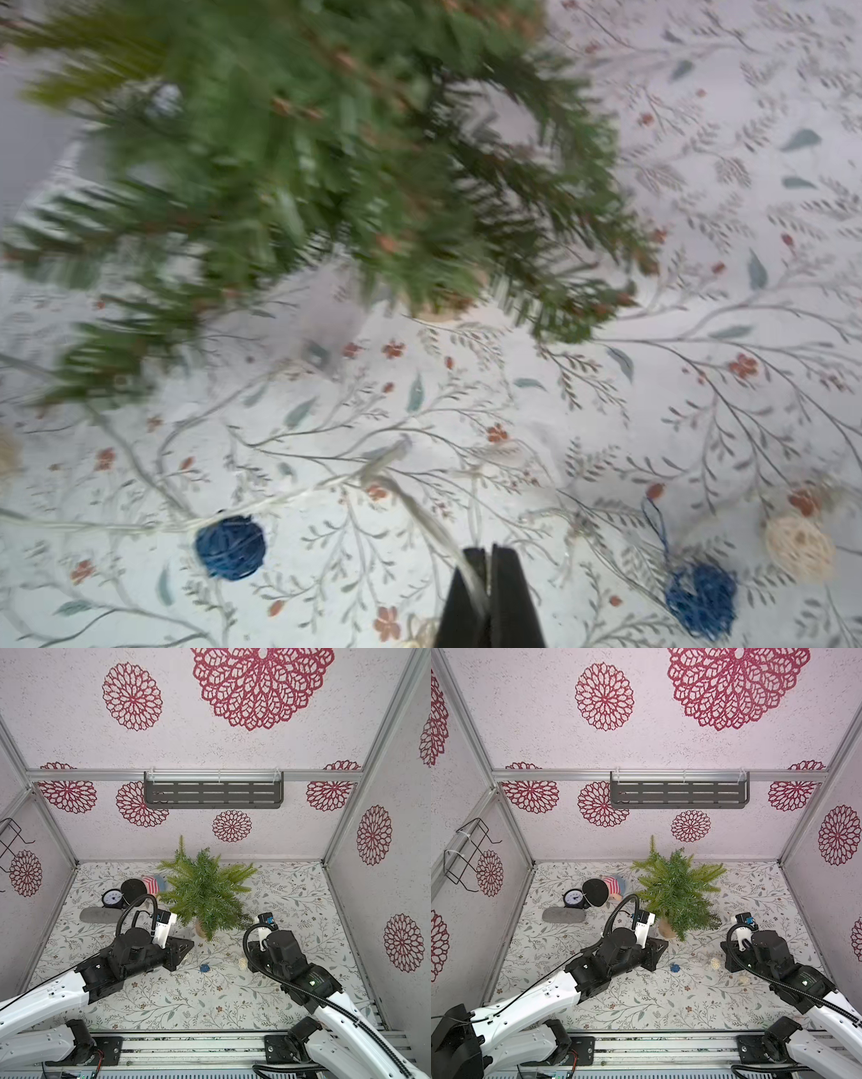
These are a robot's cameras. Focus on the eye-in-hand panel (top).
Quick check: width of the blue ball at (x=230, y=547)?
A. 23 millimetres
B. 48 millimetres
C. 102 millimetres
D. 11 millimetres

B. 48 millimetres

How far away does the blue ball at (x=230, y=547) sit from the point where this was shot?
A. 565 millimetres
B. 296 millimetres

B. 296 millimetres

